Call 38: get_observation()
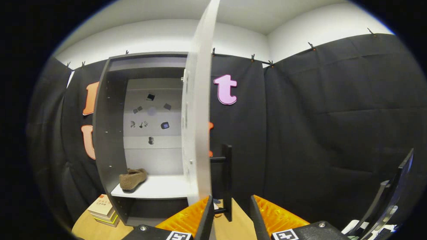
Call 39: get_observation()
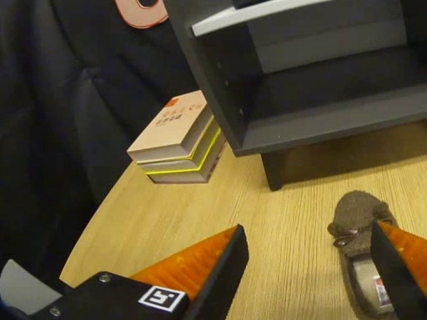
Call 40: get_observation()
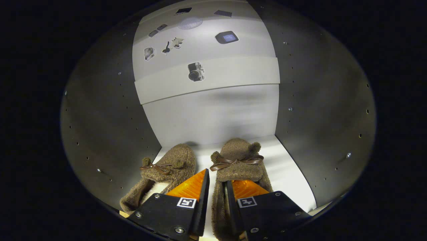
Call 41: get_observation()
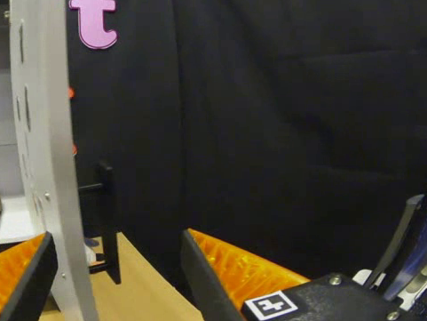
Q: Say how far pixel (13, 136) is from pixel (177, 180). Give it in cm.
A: The 3D distance between pixel (13, 136) and pixel (177, 180) comes to 64.3 cm.
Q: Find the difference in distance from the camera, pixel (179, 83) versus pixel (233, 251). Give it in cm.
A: The depth gap between pixel (233, 251) and the farther pixel (179, 83) is 90.7 cm.
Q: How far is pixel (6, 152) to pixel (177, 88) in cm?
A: Going straight from pixel (6, 152) to pixel (177, 88) covers 65.0 cm.
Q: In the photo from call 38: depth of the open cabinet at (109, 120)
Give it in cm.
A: The depth of the open cabinet at (109, 120) is 47.5 cm.
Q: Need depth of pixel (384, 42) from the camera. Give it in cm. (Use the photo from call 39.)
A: Measured from the camera, pixel (384, 42) is 40.9 cm away.
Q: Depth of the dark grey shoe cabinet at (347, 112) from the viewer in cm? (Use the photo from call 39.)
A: From where the picture was taken, the dark grey shoe cabinet at (347, 112) is about 32.3 cm away.
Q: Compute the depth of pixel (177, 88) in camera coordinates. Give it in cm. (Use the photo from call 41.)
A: The scene depth at pixel (177, 88) is 103.0 cm.
